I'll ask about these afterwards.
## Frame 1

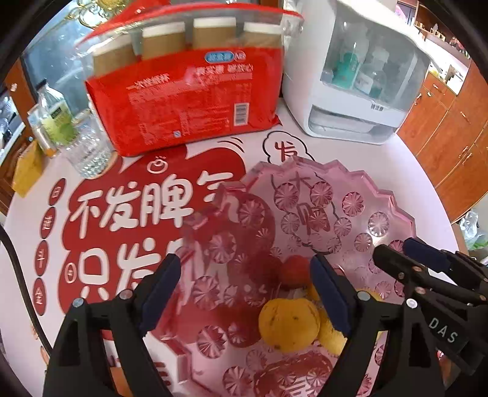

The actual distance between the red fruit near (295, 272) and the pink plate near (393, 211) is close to 14.3 centimeters.
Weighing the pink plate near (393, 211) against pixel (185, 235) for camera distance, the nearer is pixel (185, 235).
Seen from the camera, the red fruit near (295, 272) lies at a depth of 17.6 centimeters.
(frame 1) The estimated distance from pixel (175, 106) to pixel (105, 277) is 24.1 centimeters.
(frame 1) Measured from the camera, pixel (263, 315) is 13.6 centimeters away.
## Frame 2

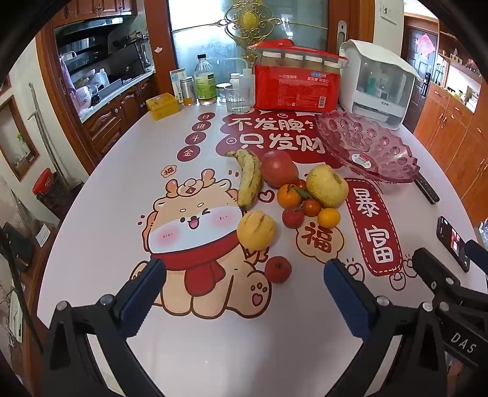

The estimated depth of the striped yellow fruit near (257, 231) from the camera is 22.7 centimeters.
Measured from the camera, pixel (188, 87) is 57.4 centimeters away.
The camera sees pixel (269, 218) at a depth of 23.8 centimeters.
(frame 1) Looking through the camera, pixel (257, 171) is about 17.6 centimeters away.
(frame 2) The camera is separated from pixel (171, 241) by 27.6 centimeters.
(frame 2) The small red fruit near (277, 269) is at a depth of 21.6 centimeters.
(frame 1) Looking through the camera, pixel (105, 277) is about 17.4 centimeters away.
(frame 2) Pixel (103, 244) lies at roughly 27.3 centimeters from the camera.
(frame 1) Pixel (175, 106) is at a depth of 21.7 centimeters.
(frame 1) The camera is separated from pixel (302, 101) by 26.5 centimeters.
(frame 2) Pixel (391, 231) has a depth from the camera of 26.3 centimeters.
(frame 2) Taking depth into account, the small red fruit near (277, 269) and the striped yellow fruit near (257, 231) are 5.4 centimeters apart.
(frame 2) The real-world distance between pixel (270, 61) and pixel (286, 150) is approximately 29.4 centimeters.
